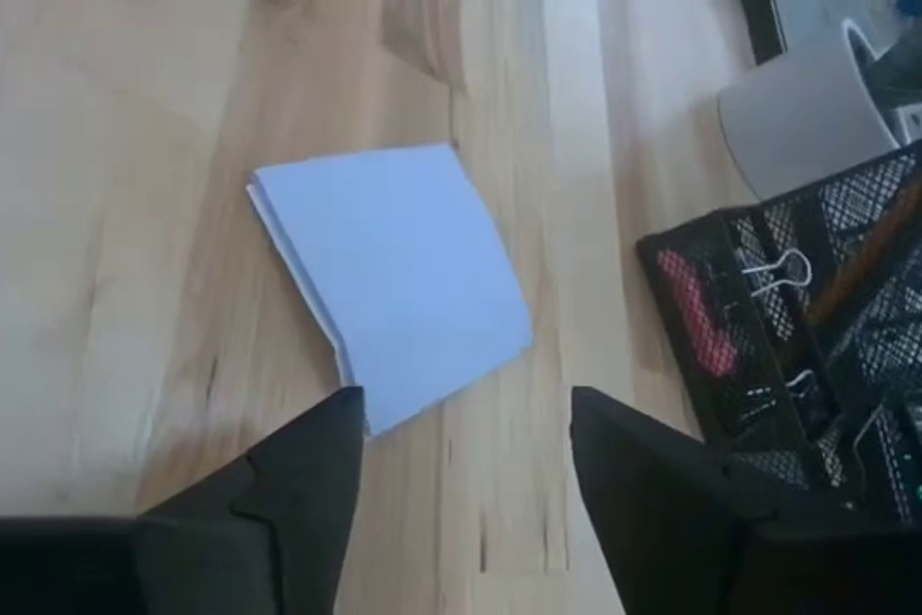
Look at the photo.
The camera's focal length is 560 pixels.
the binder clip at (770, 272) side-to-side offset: 16cm to the right
